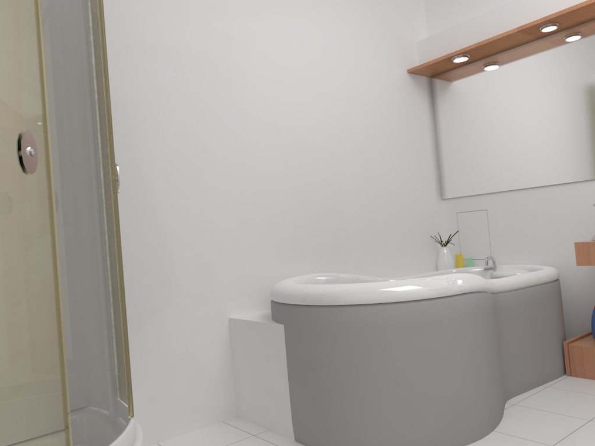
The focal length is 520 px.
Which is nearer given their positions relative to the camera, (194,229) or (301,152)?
(194,229)

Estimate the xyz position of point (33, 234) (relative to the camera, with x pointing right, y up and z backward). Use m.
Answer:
(-0.65, -0.03, -1.29)

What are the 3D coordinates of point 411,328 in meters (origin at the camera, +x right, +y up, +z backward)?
(0.43, -0.40, -1.96)

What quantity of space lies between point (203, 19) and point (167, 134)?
0.65 meters

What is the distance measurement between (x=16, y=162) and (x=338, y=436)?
1.50 m

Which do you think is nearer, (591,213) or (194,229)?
(194,229)

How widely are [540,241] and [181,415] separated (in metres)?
2.32

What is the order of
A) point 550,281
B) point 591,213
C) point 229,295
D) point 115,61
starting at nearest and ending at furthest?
point 115,61
point 229,295
point 550,281
point 591,213

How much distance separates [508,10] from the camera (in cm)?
314

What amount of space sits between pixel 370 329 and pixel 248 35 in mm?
1702

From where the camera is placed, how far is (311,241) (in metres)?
2.94

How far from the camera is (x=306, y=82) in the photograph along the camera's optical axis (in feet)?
9.85

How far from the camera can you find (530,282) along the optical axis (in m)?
2.64

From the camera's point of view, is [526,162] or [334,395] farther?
[526,162]

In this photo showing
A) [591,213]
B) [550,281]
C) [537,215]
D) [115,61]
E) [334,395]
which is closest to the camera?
[334,395]

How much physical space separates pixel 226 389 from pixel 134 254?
0.80 meters

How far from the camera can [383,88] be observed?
3.42 metres

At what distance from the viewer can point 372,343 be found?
6.45 feet

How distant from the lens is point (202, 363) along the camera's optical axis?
96.9 inches

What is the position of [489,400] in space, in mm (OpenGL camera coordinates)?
(784, -725, -2117)

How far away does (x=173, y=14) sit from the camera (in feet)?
8.21

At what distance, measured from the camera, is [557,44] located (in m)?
3.05

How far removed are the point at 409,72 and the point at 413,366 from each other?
230 cm
